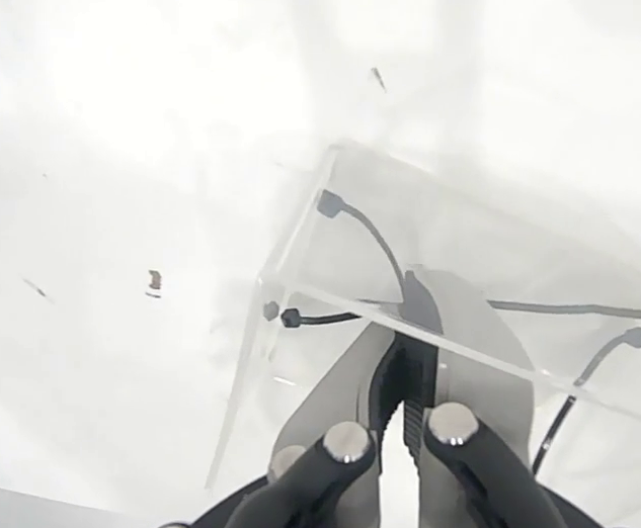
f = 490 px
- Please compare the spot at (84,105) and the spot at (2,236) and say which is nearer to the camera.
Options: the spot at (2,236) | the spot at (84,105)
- the spot at (84,105)
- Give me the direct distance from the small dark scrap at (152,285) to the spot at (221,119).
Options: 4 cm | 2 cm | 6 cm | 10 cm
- 6 cm
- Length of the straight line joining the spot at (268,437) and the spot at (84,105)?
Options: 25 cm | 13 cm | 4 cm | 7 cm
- 13 cm
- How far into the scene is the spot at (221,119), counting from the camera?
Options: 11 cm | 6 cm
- 11 cm
